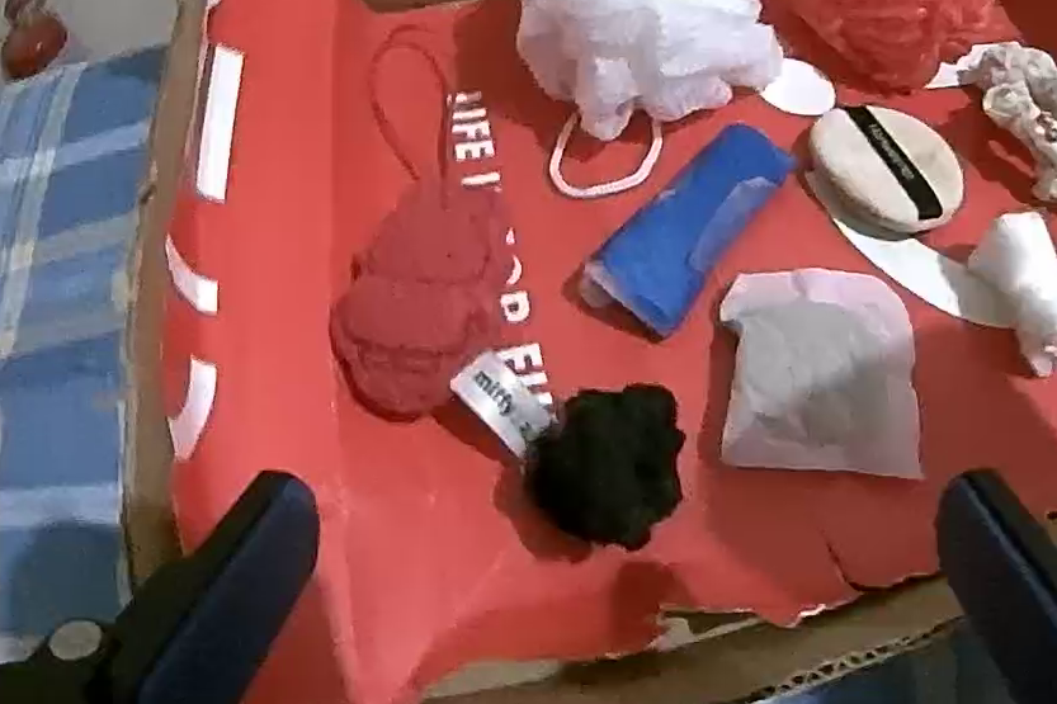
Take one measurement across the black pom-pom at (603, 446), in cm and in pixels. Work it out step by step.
Real size ≈ 3.4 cm
Opposite edges: (601, 546), (605, 390)
Size in pixels = √((605 − 601)² + (546 − 390)²) = 156 px
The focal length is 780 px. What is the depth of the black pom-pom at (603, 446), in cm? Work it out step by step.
Distance from the camera = focal length × real size ÷ size in pixels = 780 × 3.4 ÷ 156 = 17.0 cm
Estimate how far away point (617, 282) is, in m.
0.21
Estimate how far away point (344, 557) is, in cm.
16.8
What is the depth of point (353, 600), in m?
0.16
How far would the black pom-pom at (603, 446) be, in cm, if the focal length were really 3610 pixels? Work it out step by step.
Distance from the camera = focal length × real size ÷ size in pixels = 3610 × 3.4 ÷ 156 = 78.7 cm
